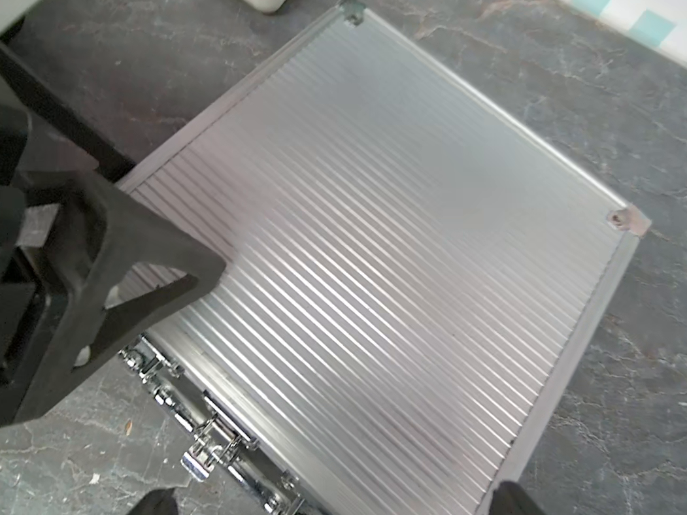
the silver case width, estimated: 21 cm.
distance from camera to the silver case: 21 cm.
